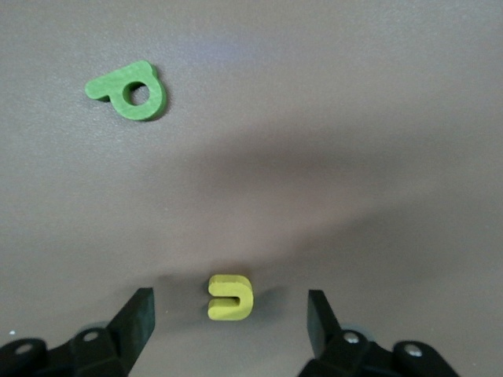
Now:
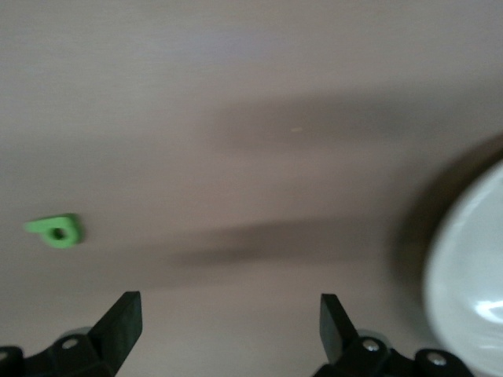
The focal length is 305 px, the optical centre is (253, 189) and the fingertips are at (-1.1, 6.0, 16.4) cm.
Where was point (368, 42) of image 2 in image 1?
out of view
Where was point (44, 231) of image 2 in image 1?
[115, 92]
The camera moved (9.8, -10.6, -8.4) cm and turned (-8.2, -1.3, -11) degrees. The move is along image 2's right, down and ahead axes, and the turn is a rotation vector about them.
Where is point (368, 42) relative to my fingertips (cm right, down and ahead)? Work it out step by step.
Same point in image 1: out of view, so can't triangulate
Estimated depth: about 17.6 cm
Right of the camera = (x - centre x) * depth / focal length = (368 - 253) * 17.6 / 305 = 6.6 cm
Down from the camera = (y - centre y) * depth / focal length = (42 - 189) * 17.6 / 305 = -8.5 cm
Offset = (right, down, depth) - fingertips = (6.6, -8.5, 17.6) - (-1.1, 6.0, 16.4) = (7.7, -14.5, 1.2) cm
Would the fingertips close on that exact spot? no
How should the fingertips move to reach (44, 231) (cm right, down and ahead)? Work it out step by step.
Same point in image 1: (115, 92)
Lens distortion: small
Corrected for the turn = (115, 92) rotated by (8.2, 1.3, 11) degrees = (141, 17)
Shift in y = 17 - 231 = -214 px
Pixels from centre = 17 - 189 = -172 px
Depth = (focal length * move down - pixels from centre * move ahead) / shift = (305 * (-10.6) - (-172) * (-8.4)) / (-214) = (-3233 - 1444.8) / (-214) = -4677.8 / (-214) = 21.9 cm
Right of the camera: about -15.2 cm
Down from the camera: about 3.0 cm
Offset = (right, down, depth) - fingertips = (-15.2, 3.0, 21.9) - (-1.1, 6.0, 16.4) = (-14.1, -3.0, 5.5) cm
Would the fingertips close on that exact spot? no
